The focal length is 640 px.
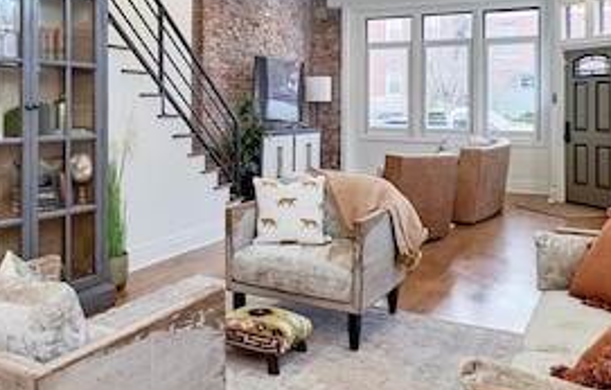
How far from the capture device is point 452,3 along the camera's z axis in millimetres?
9704

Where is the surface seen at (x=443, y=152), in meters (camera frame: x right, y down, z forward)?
(1.36, -0.47, 6.91)

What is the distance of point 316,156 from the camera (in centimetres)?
987

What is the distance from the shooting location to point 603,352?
1.58 meters

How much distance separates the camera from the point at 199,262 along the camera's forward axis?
515 cm

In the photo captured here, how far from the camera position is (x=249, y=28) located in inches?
331

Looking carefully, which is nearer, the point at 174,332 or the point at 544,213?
the point at 174,332

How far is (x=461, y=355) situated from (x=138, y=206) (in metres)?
2.58

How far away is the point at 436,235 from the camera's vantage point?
6.56 meters

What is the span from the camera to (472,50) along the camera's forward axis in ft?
32.1

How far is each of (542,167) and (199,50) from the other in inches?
203

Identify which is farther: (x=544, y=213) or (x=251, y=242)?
(x=544, y=213)

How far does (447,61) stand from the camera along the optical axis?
32.8 ft

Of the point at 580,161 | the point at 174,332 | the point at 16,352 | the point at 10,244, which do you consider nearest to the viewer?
the point at 16,352

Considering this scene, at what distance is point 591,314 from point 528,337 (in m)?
0.31

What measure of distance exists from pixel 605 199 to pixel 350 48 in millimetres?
4100

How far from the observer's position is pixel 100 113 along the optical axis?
12.7ft

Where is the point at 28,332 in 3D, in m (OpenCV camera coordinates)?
(-0.67, 0.33, 1.51)

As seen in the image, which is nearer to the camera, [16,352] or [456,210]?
[16,352]

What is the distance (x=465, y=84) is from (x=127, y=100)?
21.1ft

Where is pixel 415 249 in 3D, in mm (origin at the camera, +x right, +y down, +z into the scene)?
(613, 294, 3965)

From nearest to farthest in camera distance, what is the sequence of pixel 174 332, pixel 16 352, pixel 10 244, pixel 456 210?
pixel 16 352
pixel 174 332
pixel 10 244
pixel 456 210

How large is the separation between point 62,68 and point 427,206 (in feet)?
12.9
